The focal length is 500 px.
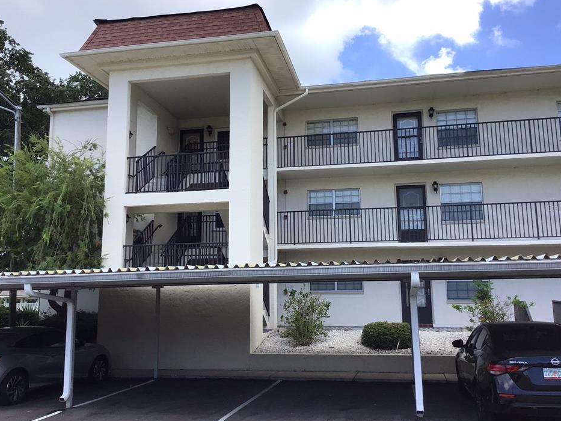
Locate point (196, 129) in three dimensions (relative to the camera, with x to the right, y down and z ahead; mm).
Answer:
(-2989, -2892, 17659)

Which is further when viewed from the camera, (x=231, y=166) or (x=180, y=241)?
(x=180, y=241)

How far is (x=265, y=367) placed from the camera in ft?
40.7

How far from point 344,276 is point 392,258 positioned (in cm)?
949

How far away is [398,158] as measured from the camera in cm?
1726

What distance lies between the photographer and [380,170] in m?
17.0

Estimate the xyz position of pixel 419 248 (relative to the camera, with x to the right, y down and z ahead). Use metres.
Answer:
(4.62, 1.24, 16.58)

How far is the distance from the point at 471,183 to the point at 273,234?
278 inches

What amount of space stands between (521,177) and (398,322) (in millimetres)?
6705

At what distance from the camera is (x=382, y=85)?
16.1 m

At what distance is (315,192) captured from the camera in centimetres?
1791

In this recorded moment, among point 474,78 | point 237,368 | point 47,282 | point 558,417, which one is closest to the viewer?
point 558,417

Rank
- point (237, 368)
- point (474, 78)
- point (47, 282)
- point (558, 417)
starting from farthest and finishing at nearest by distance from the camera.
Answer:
1. point (474, 78)
2. point (237, 368)
3. point (47, 282)
4. point (558, 417)

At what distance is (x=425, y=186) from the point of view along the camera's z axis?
1734cm

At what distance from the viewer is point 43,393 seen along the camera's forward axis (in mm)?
10658

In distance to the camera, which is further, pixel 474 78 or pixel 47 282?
pixel 474 78

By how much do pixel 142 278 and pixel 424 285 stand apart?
433 inches

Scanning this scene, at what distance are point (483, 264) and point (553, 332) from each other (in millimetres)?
1898

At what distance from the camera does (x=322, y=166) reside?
16.7 m

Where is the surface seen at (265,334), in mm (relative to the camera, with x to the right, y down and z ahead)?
(-440, 3618, 14558)

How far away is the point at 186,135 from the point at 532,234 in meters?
12.1

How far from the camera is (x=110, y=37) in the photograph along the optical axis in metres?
13.9

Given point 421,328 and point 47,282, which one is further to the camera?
point 421,328
